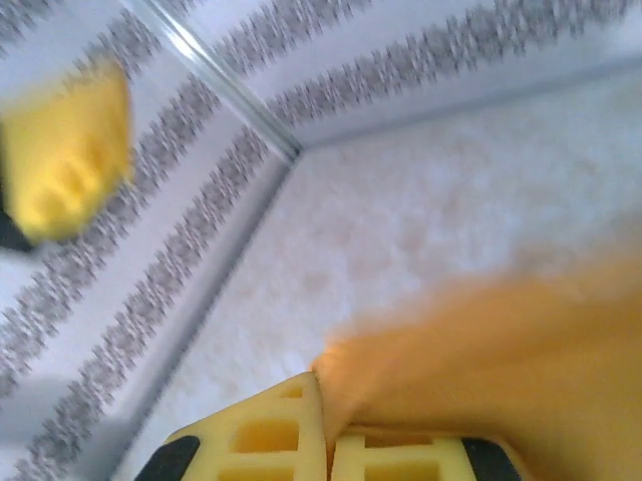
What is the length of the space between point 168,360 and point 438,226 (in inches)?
20.92

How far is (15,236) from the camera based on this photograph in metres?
0.137

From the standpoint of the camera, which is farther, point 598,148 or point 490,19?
point 490,19

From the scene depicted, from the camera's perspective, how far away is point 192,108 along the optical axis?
71.5 centimetres

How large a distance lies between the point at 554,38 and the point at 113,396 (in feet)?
2.615

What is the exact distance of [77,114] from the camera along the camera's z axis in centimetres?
13.7

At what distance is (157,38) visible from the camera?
0.670m

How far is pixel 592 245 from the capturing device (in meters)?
0.320

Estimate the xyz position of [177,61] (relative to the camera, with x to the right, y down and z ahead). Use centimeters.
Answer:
(-25.5, -32.5, 69.3)

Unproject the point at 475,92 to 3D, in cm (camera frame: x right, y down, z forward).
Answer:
(21.1, -20.7, 53.4)

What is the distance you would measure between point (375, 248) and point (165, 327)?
16.78 inches

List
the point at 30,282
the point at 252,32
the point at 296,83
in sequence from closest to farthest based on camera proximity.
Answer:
the point at 30,282
the point at 252,32
the point at 296,83

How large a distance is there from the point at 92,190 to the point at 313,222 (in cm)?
47.6

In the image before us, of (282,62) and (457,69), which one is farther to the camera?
(282,62)

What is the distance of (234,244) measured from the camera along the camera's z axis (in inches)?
30.68

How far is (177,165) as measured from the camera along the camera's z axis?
70.3cm

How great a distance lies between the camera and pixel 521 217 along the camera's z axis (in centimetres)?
37.8

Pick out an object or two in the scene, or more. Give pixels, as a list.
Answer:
- t-shirt (501,342)
